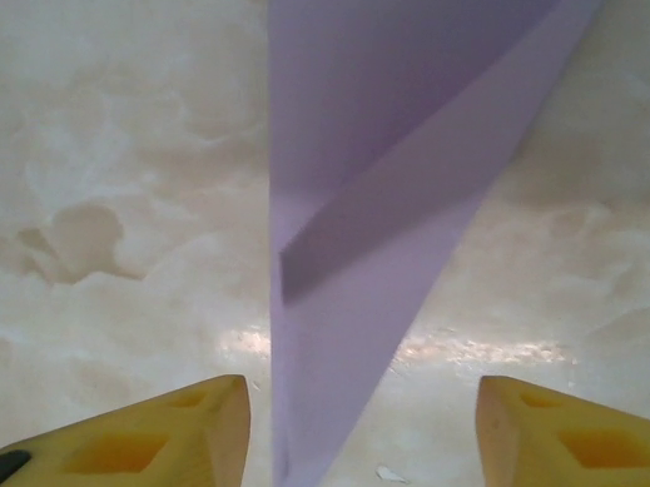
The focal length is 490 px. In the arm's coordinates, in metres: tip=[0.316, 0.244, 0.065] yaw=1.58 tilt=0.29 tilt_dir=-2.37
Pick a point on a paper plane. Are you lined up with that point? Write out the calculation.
Paper plane: at (373, 135)
Where the gripper would land: (400, 288)
Error right in the picture ≈ -0.008 m
Error up in the picture ≈ 0.045 m
Picture right, in the arm's axes = (cos(yaw), sin(yaw)) = (cos(1.58), sin(1.58)) = (-0.009, 1.000)
Picture up, in the arm's axes = (-sin(yaw), cos(yaw)) = (-1.000, -0.009)
Move = error right × picture right + error up × picture up = -0.008 × (-0.009, 1.000) + 0.045 × (-1.000, -0.009) = (-0.045, -0.008) m
Goal = tip + move = (0.316, 0.244) + (-0.045, -0.008) = (0.271, 0.236) m
Distance to move = √((-0.045)² + (-0.008)²) = 0.046 m
Lined up (within 0.02 m)? 0.046 ≥ 0.02, so no
